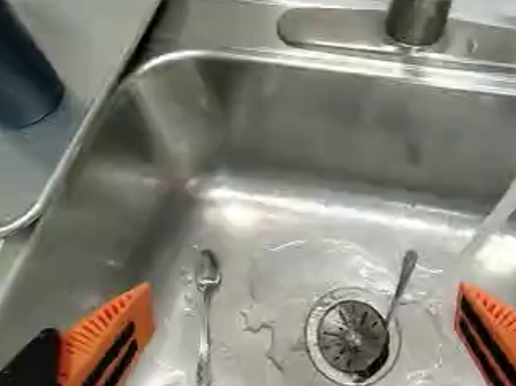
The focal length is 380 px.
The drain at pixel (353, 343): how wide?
approx. 11 cm

